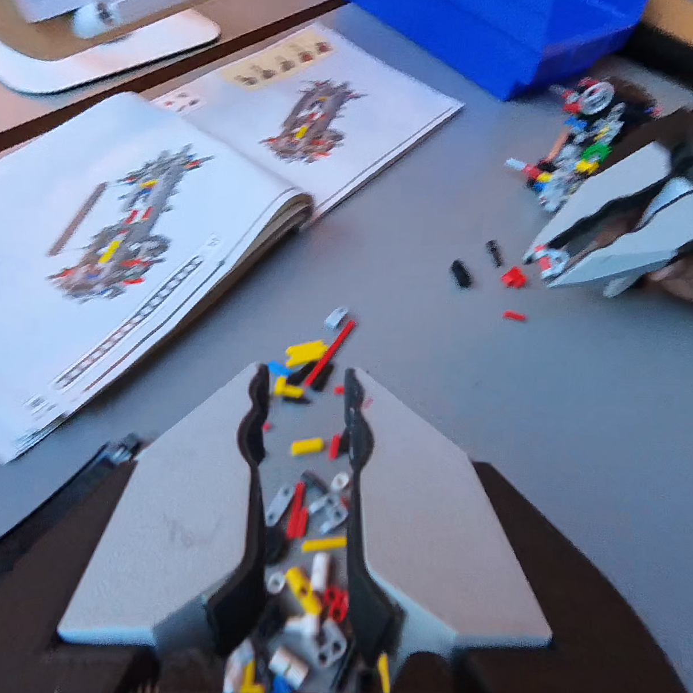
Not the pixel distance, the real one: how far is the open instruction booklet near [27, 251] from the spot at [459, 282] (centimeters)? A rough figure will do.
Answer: about 30 cm
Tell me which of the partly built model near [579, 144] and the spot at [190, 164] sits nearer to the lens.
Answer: the spot at [190, 164]
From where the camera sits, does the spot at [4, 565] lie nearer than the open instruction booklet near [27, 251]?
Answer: yes
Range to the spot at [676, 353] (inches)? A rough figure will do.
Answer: about 15 in
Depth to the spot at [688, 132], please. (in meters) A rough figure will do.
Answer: about 0.31 m
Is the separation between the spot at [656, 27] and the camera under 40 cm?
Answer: no
